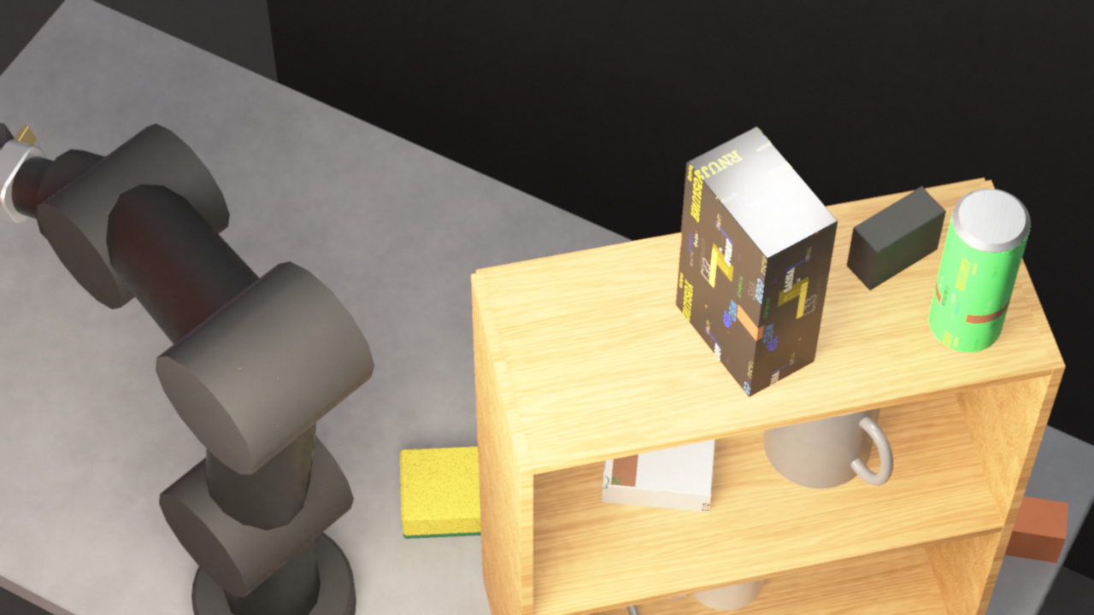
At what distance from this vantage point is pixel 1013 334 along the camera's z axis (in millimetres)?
1836

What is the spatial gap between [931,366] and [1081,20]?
0.714 m

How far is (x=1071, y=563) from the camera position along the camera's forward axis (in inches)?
124.28

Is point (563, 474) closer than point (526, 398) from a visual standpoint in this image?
No

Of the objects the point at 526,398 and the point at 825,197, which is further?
the point at 825,197

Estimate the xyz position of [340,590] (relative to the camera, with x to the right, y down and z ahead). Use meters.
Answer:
(-0.179, 0.246, 2.212)

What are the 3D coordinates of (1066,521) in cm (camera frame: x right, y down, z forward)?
(45.6, 18.8, 224.1)

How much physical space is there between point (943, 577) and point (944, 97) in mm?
592

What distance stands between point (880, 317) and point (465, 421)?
60.4cm

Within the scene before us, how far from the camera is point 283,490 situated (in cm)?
197.2

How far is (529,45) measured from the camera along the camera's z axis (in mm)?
2899

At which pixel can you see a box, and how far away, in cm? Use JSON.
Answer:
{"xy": [896, 238], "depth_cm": 182.1}

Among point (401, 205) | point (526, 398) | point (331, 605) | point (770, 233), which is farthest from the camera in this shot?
point (401, 205)

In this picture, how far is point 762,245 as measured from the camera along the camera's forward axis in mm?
1667

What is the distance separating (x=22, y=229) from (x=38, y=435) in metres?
0.236

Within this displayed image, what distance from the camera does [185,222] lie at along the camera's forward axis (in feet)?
6.572

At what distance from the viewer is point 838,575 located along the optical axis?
225.2 cm

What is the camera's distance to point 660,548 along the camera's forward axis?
6.567ft
